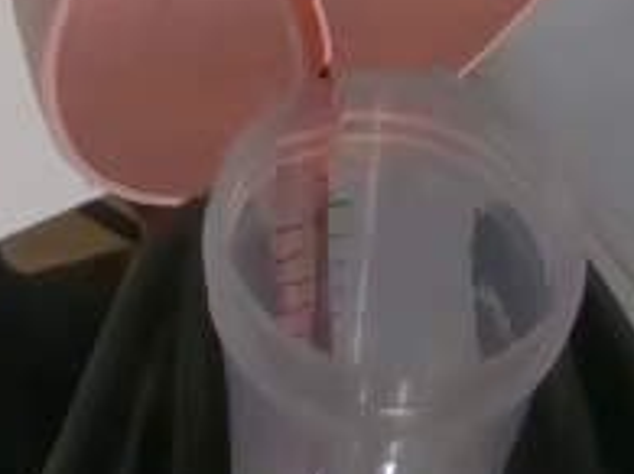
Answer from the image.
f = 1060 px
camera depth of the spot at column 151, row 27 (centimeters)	29.0
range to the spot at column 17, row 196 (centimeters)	37.1
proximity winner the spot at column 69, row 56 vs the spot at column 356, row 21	spot at column 69, row 56
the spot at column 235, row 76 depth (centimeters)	30.0
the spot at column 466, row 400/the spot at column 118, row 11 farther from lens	spot at column 118, row 11
